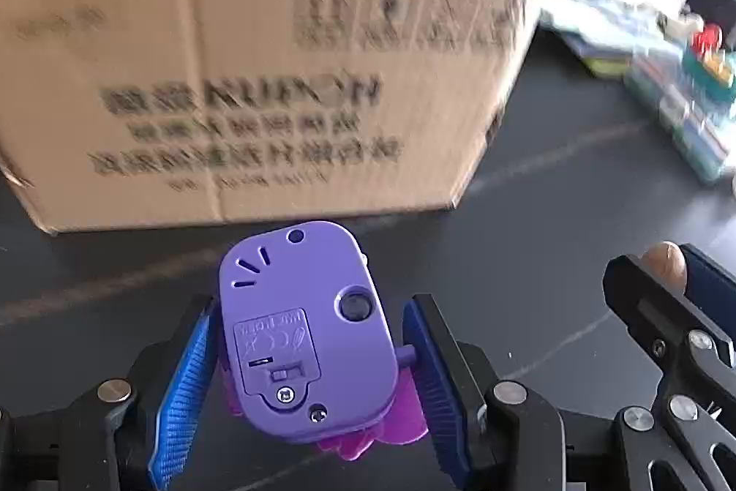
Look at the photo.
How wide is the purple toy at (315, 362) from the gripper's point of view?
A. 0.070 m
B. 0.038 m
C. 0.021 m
B
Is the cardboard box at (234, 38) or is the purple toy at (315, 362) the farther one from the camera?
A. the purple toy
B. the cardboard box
B
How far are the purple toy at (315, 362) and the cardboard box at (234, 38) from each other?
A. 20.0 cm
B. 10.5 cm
B
